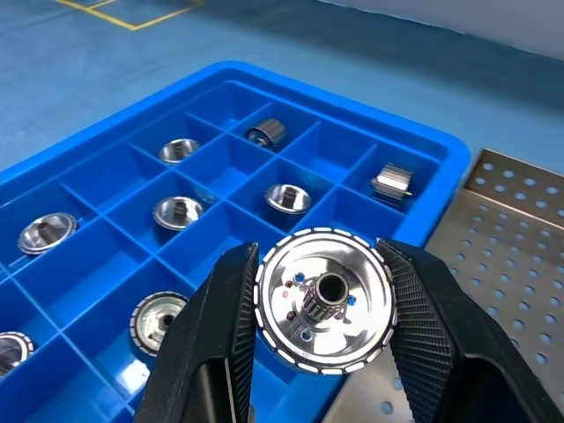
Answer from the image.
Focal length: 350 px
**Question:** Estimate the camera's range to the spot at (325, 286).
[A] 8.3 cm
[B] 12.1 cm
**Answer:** A

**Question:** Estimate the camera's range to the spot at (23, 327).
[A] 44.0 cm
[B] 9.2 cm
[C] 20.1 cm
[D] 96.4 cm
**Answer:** C

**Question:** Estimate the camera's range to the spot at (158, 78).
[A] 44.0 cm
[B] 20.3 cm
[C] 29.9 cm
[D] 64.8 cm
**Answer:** A

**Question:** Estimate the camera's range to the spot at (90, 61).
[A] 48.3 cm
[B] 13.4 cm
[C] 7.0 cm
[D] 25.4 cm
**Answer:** A

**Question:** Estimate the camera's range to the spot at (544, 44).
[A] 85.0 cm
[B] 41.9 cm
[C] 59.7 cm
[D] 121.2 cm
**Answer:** B

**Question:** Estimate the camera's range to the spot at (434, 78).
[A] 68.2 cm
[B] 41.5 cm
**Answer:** B

